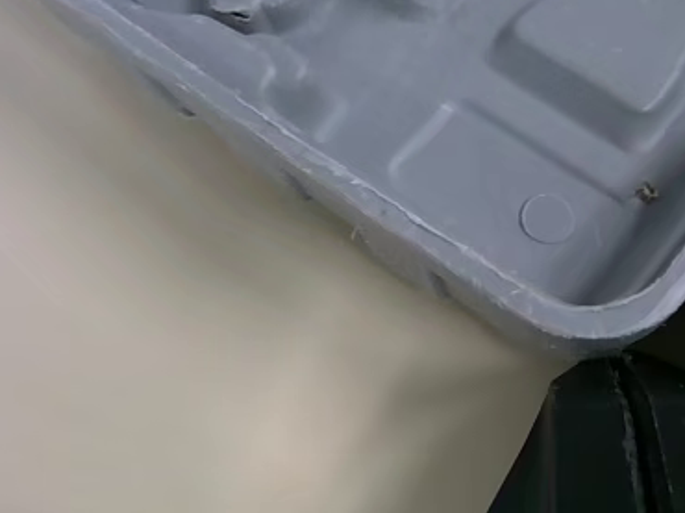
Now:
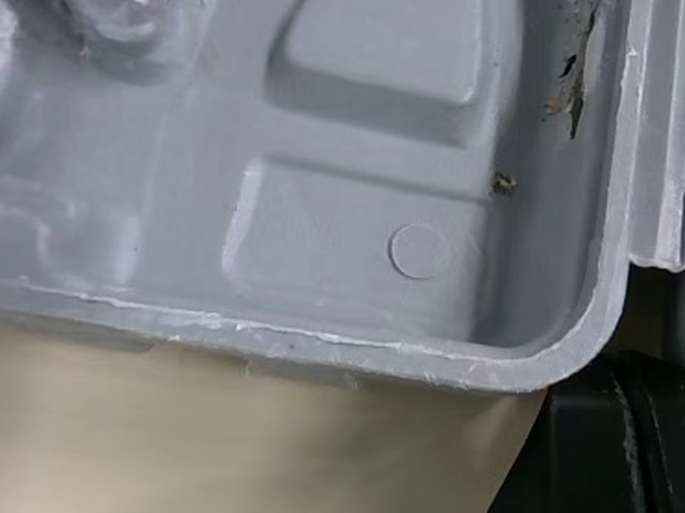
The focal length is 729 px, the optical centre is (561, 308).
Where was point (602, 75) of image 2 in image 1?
moved
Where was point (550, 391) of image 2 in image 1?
on the gripper
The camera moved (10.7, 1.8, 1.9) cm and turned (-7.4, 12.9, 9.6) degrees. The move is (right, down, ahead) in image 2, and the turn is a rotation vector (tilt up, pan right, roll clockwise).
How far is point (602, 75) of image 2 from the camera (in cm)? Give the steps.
In image 1: it moved, so can't triangulate
Estimated depth ≈ 9.3 cm
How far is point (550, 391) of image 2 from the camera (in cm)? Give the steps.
In image 1: it moves with the camera, so can't triangulate
Estimated depth ≈ 8.1 cm
